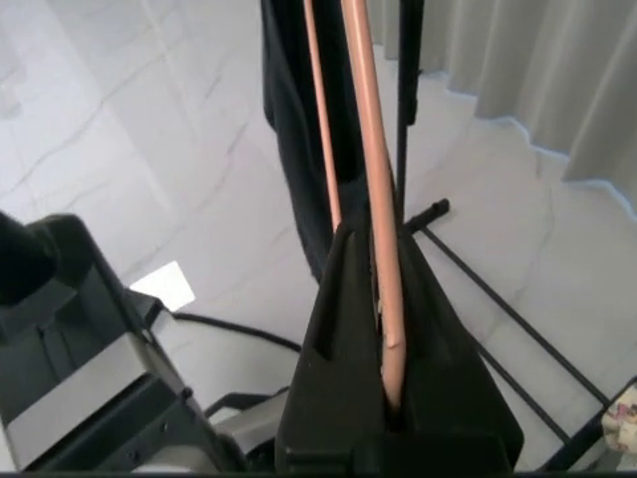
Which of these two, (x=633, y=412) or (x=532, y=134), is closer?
(x=633, y=412)

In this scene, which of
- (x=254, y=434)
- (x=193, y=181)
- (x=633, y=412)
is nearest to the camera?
(x=633, y=412)

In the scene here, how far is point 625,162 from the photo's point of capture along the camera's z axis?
1.273 m

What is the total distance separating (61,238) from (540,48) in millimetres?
1444

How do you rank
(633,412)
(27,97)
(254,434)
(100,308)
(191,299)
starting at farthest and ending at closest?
(27,97)
(191,299)
(254,434)
(633,412)
(100,308)

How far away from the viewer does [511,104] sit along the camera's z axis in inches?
60.94

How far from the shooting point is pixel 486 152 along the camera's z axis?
1.531 metres

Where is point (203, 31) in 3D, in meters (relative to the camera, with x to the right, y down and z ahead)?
(-0.594, -1.074, 2.219)

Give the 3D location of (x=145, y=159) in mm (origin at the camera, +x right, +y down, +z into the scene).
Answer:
(-679, -310, 1693)

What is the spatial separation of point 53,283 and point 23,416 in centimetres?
13.4

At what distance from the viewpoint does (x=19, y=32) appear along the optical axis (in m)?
2.437

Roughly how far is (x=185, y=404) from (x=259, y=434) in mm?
483

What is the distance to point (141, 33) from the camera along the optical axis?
2.279m

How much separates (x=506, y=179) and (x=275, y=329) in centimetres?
92.3

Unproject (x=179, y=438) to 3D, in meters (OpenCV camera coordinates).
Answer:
(-0.127, 0.182, 0.393)

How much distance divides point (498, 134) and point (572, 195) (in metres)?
0.358

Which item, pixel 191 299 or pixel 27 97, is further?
pixel 27 97

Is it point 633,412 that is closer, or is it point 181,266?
point 633,412

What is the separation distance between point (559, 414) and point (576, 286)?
1.250 ft

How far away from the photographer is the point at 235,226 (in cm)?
145.6

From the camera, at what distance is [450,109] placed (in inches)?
66.15

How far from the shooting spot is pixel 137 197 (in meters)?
1.581

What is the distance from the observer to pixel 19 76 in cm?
216.8
